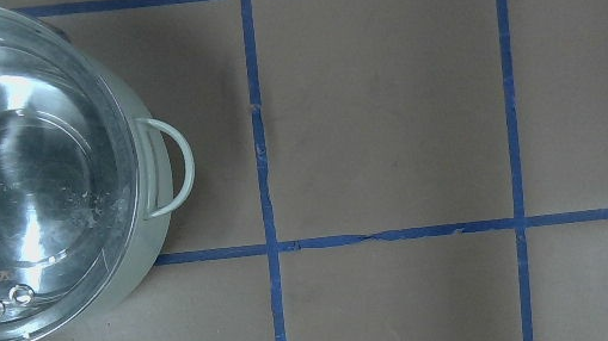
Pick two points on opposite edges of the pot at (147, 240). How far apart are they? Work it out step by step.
True size ≈ 21.5 cm
Edge pixels: (48, 25), (48, 334)
Size in the image = 334 - 25 = 309 px
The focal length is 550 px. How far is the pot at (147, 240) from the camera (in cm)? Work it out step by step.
Depth = focal length · true size / size in the image = 550 · 21.5 / 309 = 38.3 cm
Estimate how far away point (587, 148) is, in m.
0.520
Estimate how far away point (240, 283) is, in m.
0.523
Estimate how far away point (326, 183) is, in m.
0.518
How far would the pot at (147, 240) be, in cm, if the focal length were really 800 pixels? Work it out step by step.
Depth = focal length · true size / size in the image = 800 · 21.5 / 309 = 55.7 cm
